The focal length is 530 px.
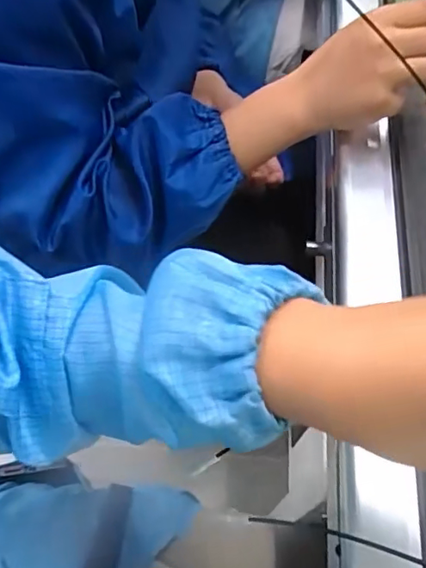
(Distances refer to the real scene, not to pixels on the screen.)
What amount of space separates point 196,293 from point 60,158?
11.58 inches

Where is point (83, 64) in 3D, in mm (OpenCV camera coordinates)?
(-102, -173, 452)

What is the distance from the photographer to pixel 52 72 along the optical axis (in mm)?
423

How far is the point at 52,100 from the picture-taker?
42.9 centimetres

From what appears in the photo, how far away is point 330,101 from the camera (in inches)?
18.18

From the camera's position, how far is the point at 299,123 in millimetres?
486

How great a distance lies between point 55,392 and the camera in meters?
0.28

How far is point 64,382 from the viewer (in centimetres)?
27.5

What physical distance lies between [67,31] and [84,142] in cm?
8.1

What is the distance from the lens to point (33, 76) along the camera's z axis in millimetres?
417

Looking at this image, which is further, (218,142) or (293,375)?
(218,142)

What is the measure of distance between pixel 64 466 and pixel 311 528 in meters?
0.27

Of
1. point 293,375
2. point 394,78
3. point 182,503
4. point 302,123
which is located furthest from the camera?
point 182,503

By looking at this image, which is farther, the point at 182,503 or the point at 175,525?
the point at 182,503

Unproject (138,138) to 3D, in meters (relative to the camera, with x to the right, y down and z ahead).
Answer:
(-0.060, -0.118, 0.457)

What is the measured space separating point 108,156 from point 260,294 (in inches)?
12.79

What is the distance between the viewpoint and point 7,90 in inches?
16.18

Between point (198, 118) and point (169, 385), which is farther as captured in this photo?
point (198, 118)

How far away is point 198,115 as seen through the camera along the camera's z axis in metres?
0.50

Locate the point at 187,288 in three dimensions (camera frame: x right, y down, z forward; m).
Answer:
(-0.010, 0.003, 0.211)

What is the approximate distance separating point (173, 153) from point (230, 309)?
0.29 m

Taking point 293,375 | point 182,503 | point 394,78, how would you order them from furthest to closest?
point 182,503 → point 394,78 → point 293,375
